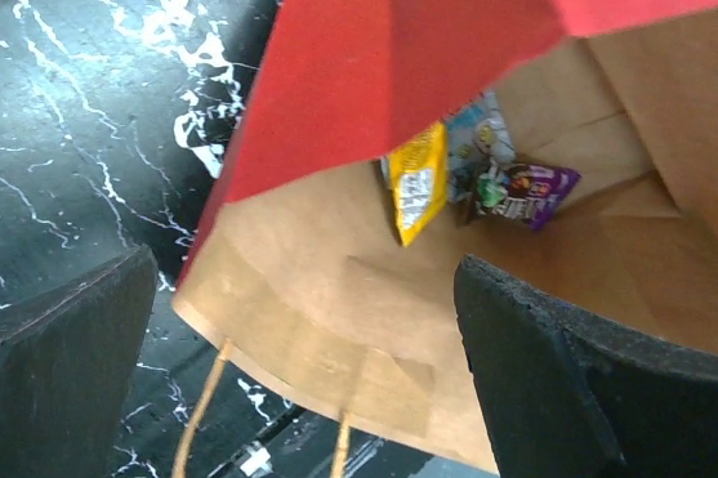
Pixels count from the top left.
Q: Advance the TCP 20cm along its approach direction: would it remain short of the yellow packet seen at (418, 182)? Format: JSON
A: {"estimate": false}
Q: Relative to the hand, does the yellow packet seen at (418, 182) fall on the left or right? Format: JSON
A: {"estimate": "right"}
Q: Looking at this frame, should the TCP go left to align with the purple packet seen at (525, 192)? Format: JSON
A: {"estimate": false}
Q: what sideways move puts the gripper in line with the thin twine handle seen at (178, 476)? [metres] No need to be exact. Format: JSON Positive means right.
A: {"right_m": -0.08}
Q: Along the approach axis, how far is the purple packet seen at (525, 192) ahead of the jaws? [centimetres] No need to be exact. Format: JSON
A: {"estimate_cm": 16}
